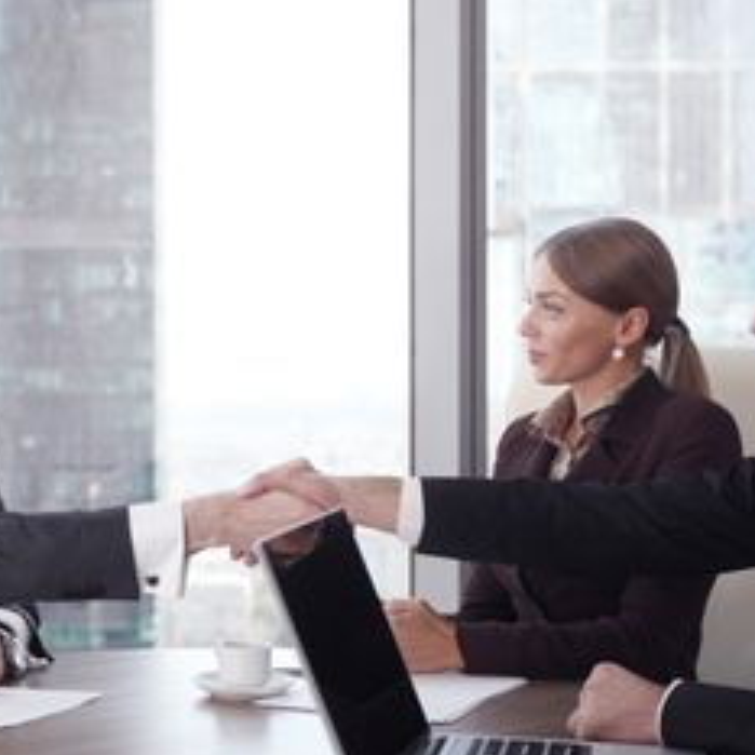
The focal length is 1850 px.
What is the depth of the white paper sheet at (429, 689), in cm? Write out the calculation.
Edge pixels: (262, 699), (497, 697)
Real span ~ 28.4 cm
Span in the image = sqrt((497 - 262)**2 + (699 - 697)**2) = 235 px
Distance from the camera = focal length * real span / span in the image = 1850 * 28.4 / 235 = 223.6 cm
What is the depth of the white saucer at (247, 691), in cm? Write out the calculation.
Edge pixels: (195, 681), (300, 682)
Real span ~ 12.6 cm
Span in the image = sqrt((300 - 195)**2 + (682 - 681)**2) = 105 px
Distance from the camera = focal length * real span / span in the image = 1850 * 12.6 / 105 = 222.0 cm
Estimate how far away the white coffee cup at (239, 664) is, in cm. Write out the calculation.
Edge pixels: (216, 663), (271, 663)
Real span ~ 6.7 cm
Span in the image = 271 - 216 = 55 px
Distance from the camera = focal length * real span / span in the image = 1850 * 6.7 / 55 = 225.4 cm
